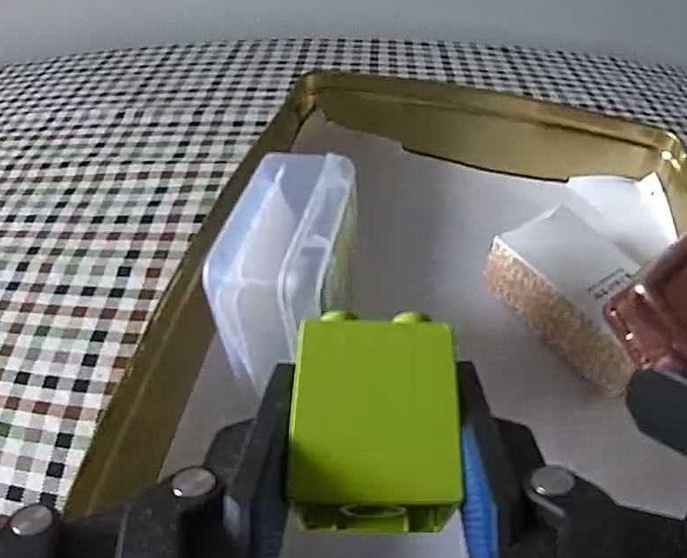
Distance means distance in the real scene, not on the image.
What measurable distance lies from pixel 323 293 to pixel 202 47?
1.215ft

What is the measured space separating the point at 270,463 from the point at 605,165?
24.0 centimetres

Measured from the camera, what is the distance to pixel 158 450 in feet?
0.502

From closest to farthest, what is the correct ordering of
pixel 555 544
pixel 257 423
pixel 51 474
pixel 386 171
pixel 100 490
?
pixel 555 544
pixel 257 423
pixel 100 490
pixel 51 474
pixel 386 171

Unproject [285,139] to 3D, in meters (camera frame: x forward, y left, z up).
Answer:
(0.240, 0.027, 0.063)

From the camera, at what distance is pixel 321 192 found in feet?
0.440

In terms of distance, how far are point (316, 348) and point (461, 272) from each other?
0.132 m

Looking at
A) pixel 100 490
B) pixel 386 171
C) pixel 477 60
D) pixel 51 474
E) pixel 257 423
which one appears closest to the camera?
pixel 257 423

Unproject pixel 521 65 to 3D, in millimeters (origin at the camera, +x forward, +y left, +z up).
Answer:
(402, -145, 174)

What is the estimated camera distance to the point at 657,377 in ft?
0.306

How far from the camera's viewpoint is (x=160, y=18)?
0.415 metres

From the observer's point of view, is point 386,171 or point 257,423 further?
point 386,171

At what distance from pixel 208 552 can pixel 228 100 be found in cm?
31.8

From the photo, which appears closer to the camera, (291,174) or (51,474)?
(291,174)

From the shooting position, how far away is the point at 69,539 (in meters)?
0.071

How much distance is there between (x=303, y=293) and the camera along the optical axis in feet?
0.377

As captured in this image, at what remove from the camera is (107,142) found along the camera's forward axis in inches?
12.06

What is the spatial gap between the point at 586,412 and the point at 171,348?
142 millimetres

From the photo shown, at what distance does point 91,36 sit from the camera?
420 mm

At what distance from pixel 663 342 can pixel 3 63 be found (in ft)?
1.840

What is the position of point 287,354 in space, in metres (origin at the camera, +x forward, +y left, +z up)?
(0.126, 0.013, -0.018)

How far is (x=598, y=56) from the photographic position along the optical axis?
0.433 m

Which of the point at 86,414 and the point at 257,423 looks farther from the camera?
the point at 86,414
